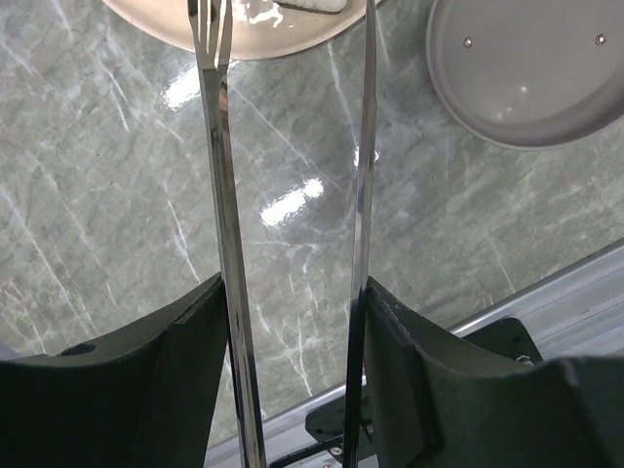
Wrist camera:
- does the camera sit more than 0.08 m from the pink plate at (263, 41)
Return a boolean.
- true
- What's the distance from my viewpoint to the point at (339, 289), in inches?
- roughly 11.1 in
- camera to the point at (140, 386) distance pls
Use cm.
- roughly 7.0 cm
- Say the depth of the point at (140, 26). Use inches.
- roughly 7.8 in
